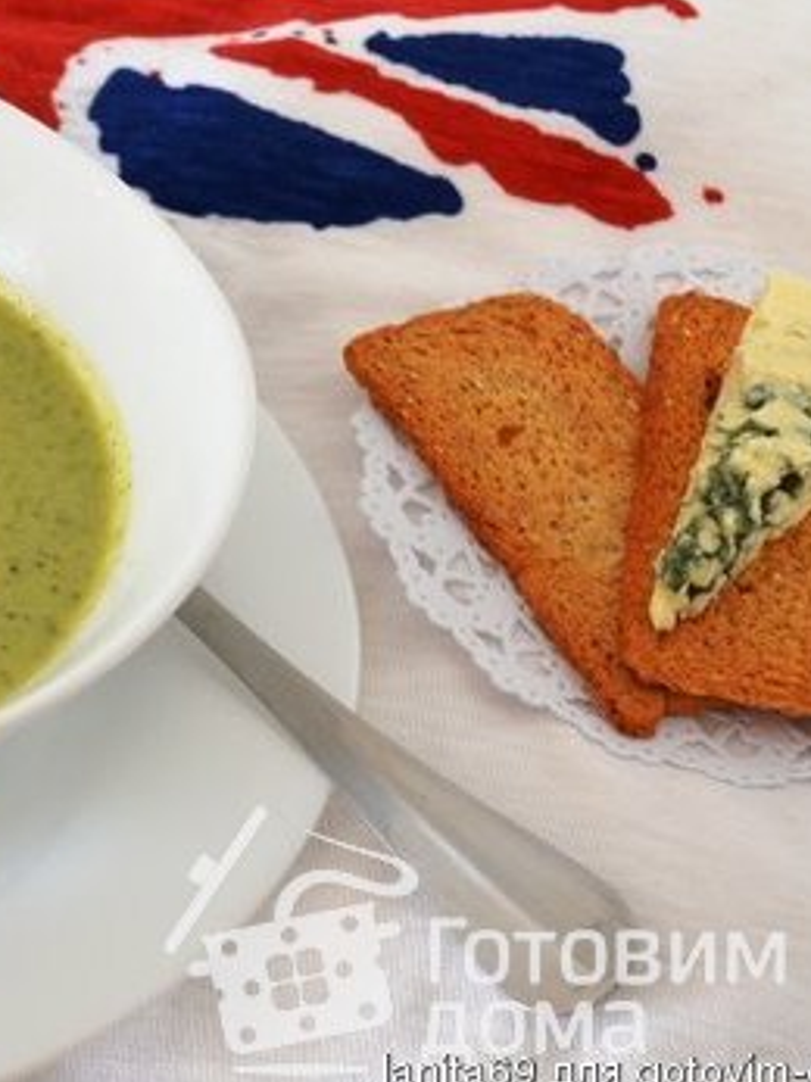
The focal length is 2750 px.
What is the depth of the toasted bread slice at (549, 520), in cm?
55.2
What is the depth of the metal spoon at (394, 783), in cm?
45.3
